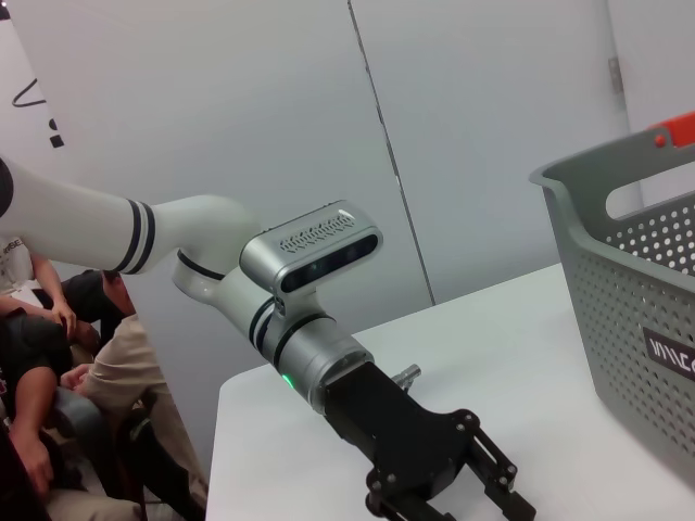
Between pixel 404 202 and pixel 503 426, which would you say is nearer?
pixel 503 426

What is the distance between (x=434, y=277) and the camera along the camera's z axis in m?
0.91

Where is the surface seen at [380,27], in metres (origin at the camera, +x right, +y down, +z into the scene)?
(0.033, -0.290, 0.814)

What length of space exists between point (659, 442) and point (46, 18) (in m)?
0.79

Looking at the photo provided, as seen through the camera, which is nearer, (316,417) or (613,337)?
(613,337)

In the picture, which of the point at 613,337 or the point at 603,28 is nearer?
the point at 613,337

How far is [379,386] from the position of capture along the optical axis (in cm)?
47.2

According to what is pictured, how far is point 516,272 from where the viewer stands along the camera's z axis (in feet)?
3.00

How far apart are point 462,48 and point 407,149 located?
140mm

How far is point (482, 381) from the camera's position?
0.62 m

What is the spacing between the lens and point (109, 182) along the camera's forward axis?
85.1cm

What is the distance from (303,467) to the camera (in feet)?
1.90

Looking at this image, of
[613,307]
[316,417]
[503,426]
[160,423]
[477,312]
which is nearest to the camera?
[613,307]

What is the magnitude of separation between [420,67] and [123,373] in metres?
0.90

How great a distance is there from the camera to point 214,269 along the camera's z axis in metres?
0.58

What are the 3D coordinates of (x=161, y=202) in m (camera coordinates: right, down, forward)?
(-0.251, -0.080, 0.860)

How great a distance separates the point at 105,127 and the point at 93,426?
711 millimetres

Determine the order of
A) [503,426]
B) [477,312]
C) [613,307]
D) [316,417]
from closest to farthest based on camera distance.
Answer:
[613,307] < [503,426] < [316,417] < [477,312]

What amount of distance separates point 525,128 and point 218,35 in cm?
40.3

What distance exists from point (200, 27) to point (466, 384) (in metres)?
0.53

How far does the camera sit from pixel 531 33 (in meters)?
0.82

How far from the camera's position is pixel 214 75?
0.82 meters

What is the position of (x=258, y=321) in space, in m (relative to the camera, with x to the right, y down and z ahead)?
(-0.077, 0.047, 0.530)
